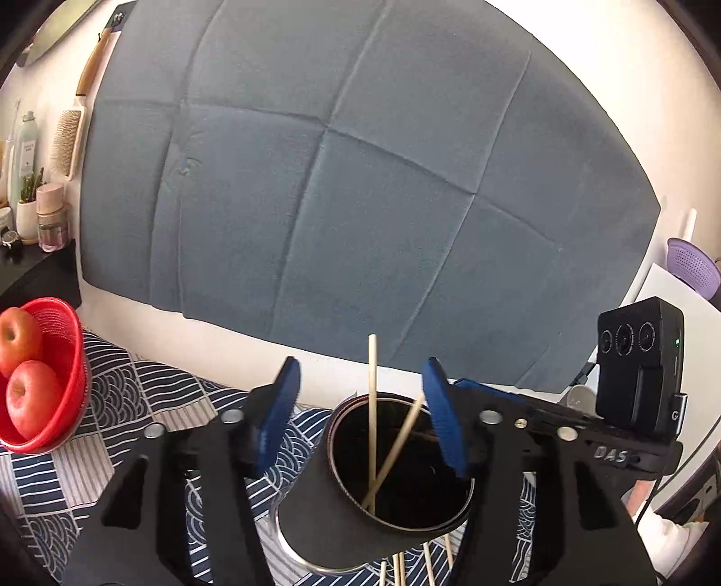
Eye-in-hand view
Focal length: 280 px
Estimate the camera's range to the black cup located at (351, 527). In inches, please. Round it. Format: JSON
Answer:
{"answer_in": 4}
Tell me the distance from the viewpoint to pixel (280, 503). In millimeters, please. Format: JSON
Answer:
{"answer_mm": 184}
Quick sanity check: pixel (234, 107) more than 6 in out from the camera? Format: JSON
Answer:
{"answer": true}
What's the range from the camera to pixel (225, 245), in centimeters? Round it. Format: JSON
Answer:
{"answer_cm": 33}
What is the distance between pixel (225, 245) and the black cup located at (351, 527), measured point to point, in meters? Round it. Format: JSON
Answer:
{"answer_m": 0.33}
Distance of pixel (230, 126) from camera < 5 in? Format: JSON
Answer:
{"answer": false}
